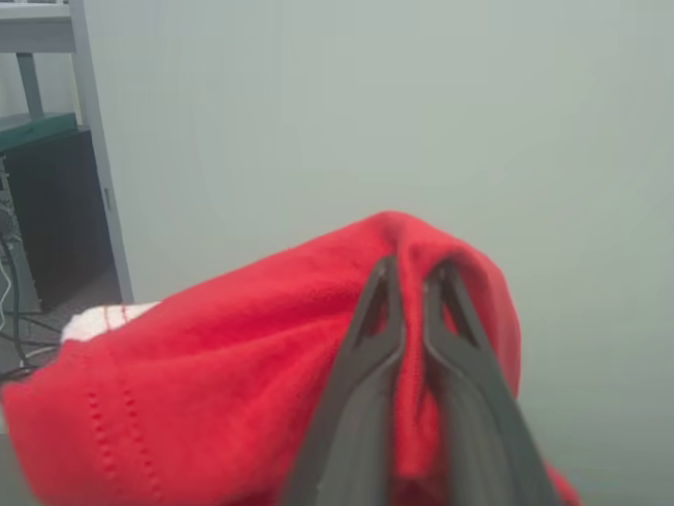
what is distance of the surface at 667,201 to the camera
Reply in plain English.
Approximately 19.2 inches.

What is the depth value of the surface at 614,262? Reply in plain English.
Around 20.9 inches.

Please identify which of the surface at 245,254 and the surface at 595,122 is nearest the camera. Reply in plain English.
The surface at 595,122 is the nearer one.

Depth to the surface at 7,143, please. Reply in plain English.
I'd estimate 50.3 inches.

